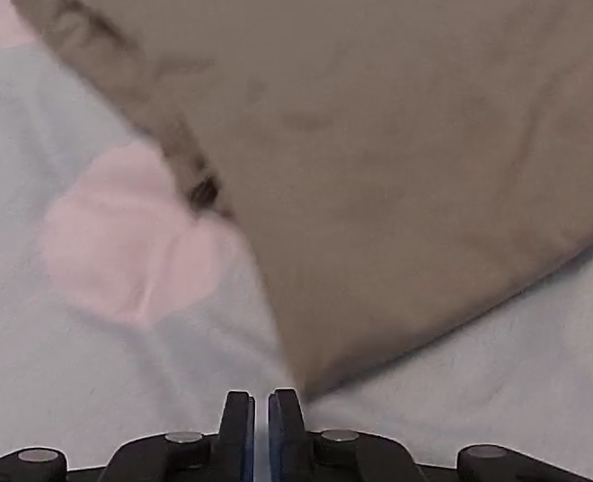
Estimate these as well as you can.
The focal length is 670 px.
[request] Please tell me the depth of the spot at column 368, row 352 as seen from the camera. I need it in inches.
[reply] 7.6
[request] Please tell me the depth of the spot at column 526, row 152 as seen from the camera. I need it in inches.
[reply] 8.8
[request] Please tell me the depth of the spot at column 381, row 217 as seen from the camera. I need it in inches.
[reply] 8.4
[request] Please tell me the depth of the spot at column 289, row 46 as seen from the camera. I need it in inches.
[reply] 9.5
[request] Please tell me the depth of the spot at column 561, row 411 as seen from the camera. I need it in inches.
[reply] 7.3
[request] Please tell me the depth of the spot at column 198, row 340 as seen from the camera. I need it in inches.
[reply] 8.1
